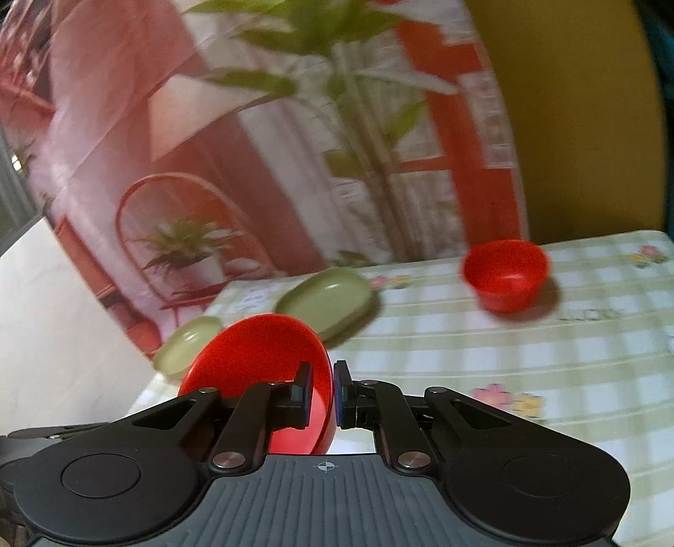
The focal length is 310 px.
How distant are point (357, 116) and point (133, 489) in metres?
0.497

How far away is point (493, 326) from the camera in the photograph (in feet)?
1.094

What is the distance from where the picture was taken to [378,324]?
1.399 ft

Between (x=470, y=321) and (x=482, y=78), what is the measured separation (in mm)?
338

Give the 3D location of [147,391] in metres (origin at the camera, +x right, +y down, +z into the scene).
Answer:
(-0.330, 0.187, 0.508)

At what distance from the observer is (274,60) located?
0.387 meters

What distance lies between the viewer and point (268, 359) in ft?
0.632

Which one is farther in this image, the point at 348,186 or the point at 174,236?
the point at 174,236

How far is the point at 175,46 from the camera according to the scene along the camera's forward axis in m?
0.377

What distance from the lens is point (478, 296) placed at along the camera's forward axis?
13.49 inches

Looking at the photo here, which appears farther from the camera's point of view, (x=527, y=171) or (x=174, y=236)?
(x=174, y=236)

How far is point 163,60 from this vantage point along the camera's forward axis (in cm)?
39.8

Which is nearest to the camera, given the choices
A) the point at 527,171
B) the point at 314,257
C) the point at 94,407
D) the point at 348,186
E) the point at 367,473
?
the point at 367,473

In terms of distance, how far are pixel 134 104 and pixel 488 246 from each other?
68.4cm

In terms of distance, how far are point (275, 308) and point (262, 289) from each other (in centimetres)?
16.6

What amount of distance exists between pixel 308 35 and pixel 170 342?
0.603m

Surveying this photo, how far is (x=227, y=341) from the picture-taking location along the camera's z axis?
0.190 metres

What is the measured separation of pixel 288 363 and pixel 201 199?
531 mm

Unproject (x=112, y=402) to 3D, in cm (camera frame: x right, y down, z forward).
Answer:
(-90.6, 47.3, 107.5)

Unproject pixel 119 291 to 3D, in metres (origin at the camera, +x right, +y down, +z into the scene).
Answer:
(-0.653, -0.002, 0.861)

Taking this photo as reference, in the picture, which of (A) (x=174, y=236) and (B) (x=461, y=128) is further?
(A) (x=174, y=236)

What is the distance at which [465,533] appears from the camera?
0.035 meters

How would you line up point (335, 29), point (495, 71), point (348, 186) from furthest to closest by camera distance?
point (348, 186) > point (335, 29) > point (495, 71)
